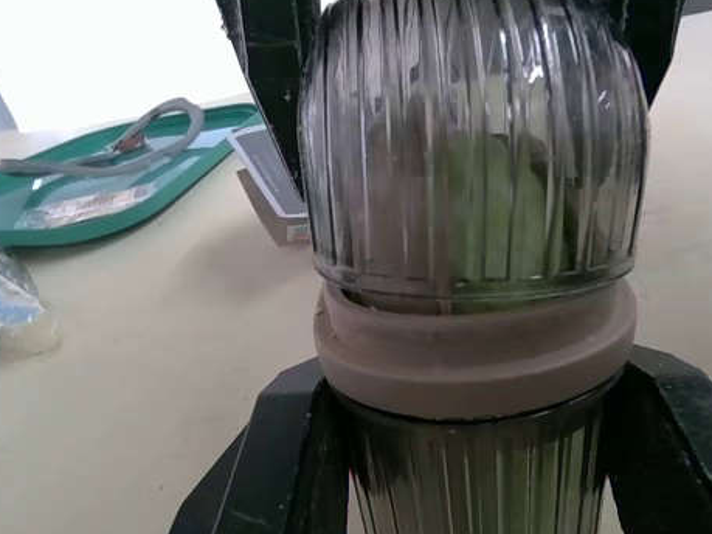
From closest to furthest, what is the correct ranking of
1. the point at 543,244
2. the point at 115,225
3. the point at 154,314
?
1. the point at 543,244
2. the point at 154,314
3. the point at 115,225

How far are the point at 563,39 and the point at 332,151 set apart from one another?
27 millimetres

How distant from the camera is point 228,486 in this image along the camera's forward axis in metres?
0.063

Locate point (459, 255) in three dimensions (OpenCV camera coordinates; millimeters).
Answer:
(10, -1, 60)

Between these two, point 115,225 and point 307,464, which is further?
point 115,225

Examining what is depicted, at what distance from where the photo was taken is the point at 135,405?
0.228m

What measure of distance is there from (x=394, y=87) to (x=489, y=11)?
0.040 ft

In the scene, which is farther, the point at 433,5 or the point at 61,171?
the point at 61,171

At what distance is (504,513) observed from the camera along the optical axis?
7.4 centimetres

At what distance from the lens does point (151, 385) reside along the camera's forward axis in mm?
236

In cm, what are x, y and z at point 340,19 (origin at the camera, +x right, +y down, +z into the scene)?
(-0.2, -2.8, 7.1)

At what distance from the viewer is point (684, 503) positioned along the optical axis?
0.057m

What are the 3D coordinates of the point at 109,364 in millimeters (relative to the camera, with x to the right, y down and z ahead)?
(-102, 41, 259)

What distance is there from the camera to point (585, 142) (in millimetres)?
60

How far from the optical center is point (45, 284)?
1.184ft

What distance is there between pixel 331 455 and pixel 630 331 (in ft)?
0.131

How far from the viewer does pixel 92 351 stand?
273mm

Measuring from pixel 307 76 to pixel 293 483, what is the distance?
4.6cm

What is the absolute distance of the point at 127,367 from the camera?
0.253 m

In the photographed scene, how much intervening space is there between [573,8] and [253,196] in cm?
24.4

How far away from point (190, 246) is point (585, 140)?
30.5 centimetres

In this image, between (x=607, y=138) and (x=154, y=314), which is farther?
(x=154, y=314)

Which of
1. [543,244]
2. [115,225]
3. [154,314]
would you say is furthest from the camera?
[115,225]
